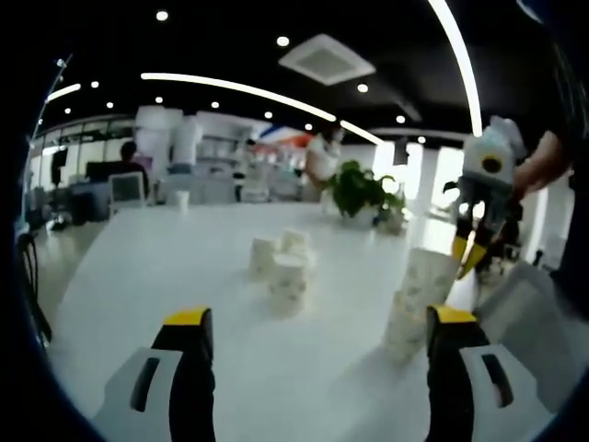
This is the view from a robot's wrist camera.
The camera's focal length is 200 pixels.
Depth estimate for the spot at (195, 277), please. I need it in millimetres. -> 319
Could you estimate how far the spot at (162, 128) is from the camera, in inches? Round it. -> 123
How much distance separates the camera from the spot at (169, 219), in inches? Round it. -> 24
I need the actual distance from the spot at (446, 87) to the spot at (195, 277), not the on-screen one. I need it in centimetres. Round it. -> 373
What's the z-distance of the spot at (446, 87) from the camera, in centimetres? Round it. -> 202
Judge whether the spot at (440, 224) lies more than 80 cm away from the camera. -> Yes
